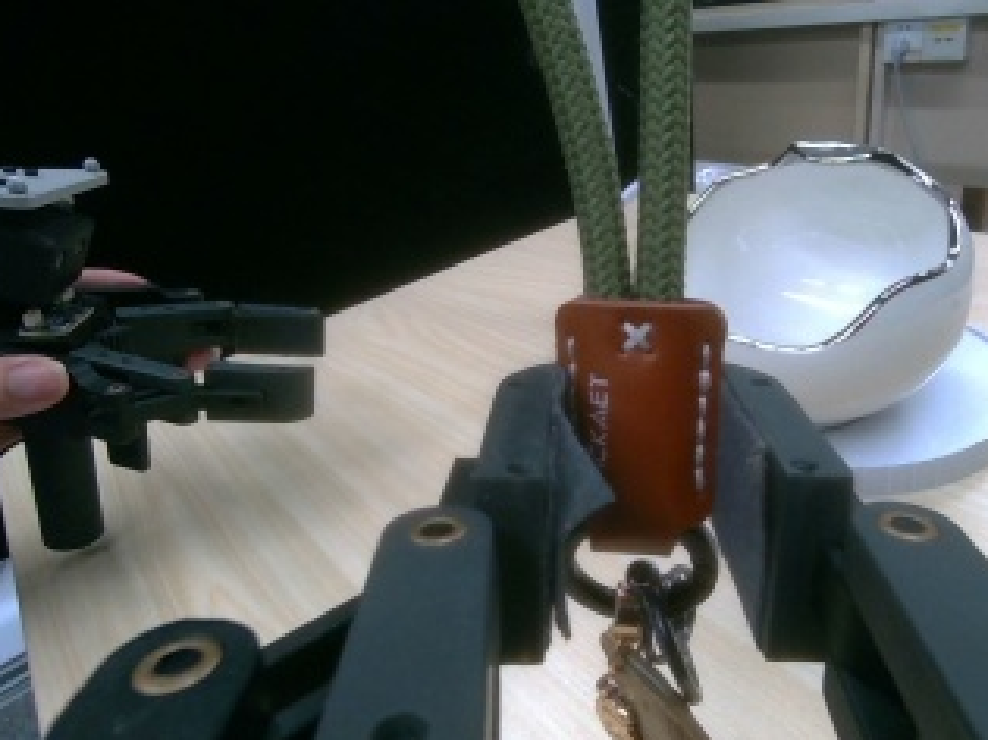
the orange tag at (641, 346) width, estimated (mm) ... 18
camera-to-orange tag at (641, 346) distance (mm) ... 80
the egg-shaped white bowl at (829, 255) distance from viewpoint (mm) ... 332
